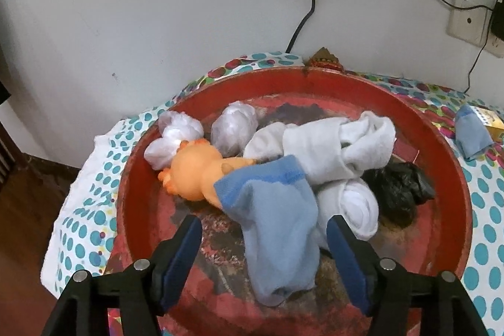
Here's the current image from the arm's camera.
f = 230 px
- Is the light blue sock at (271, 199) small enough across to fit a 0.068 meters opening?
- Yes
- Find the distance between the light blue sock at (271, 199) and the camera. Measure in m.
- The depth is 0.136 meters.
